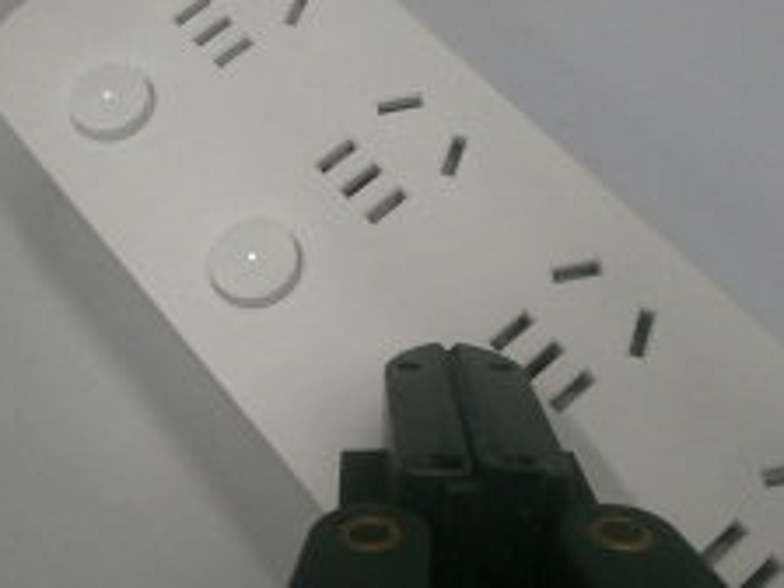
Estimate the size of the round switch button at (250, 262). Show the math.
Physical size: about 1.4 cm
Edge pixels: (211, 262), (299, 262)
Apparent size = 299 - 211 = 88 px
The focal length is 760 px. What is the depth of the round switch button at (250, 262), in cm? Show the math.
Distance from the camera = focal length * physical size / apparent size = 760 * 1.4 / 88 = 12.1 cm
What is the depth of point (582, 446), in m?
0.110
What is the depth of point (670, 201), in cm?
15.6
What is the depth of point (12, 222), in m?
0.166
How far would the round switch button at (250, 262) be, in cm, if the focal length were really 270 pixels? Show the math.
Distance from the camera = focal length * physical size / apparent size = 270 * 1.4 / 88 = 4.3 cm
